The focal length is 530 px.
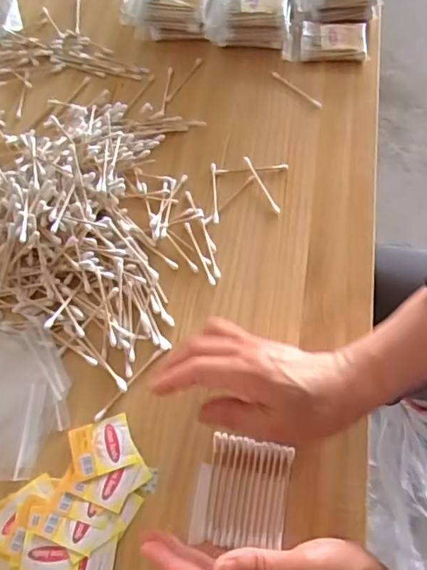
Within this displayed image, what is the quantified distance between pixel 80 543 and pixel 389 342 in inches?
10.08

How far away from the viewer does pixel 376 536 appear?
785 mm

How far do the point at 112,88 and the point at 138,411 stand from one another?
35.4 cm

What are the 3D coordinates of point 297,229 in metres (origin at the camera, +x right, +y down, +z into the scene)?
(0.080, -0.053, 0.493)

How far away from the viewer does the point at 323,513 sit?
1.262ft

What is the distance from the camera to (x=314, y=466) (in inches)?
15.64

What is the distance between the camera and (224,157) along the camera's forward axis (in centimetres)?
53.2

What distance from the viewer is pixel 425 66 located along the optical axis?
121.9 centimetres

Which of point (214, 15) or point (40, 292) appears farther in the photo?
point (214, 15)

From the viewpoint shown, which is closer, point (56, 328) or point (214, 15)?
point (56, 328)

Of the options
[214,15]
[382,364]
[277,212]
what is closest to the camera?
[382,364]

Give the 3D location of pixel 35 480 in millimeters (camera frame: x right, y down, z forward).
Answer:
(-130, 143, 408)

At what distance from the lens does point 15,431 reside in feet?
1.38

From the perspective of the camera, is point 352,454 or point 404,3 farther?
point 404,3

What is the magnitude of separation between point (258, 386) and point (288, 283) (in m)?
0.14

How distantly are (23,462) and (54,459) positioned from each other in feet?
0.07

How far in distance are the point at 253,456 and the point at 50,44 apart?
0.50 m

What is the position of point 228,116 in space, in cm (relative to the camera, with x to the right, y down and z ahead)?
(1.6, -18.1, 55.9)

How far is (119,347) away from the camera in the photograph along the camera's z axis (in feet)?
1.47

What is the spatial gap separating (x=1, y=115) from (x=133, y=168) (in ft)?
0.54

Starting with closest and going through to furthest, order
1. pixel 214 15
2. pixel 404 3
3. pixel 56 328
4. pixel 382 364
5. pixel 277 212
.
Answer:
pixel 382 364, pixel 56 328, pixel 277 212, pixel 214 15, pixel 404 3

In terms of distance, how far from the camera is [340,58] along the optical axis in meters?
0.58

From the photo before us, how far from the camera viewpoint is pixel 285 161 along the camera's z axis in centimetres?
52.7
